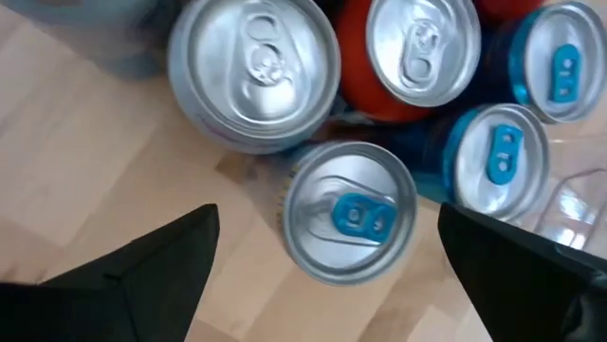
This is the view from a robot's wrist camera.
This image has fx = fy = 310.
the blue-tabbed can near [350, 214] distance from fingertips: 0.9cm
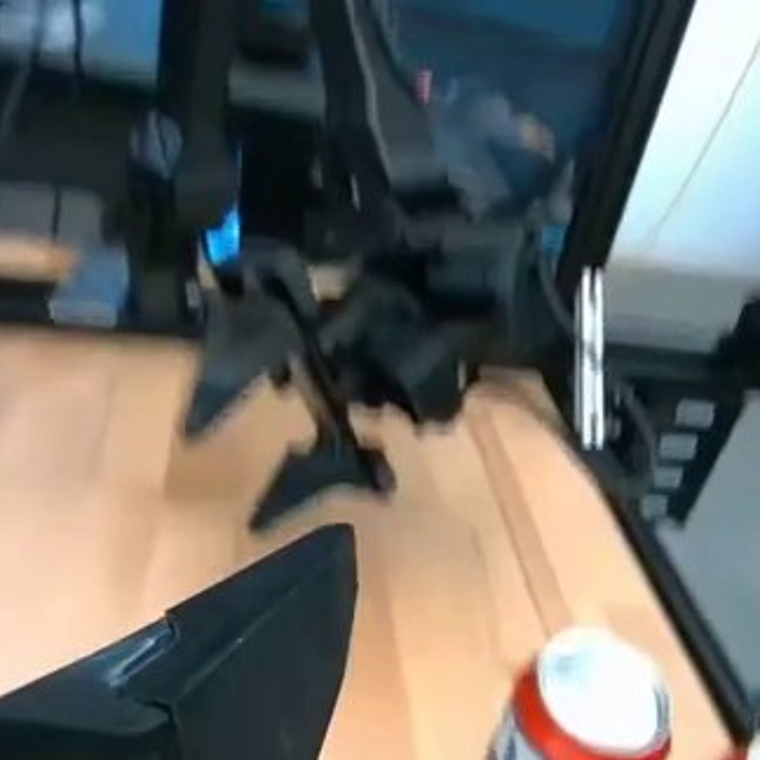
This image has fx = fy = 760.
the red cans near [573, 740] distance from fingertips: 19.6cm
